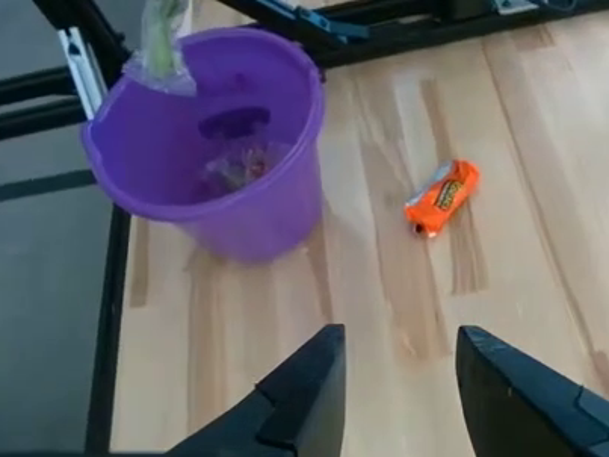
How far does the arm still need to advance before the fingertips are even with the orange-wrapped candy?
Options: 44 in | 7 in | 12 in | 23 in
12 in

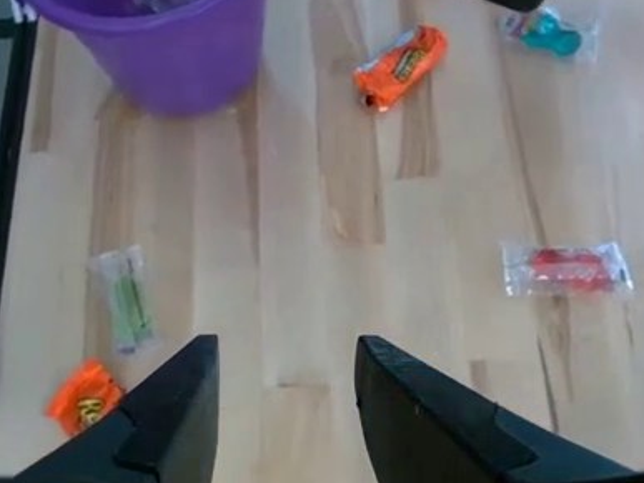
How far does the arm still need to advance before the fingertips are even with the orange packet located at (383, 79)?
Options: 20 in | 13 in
13 in

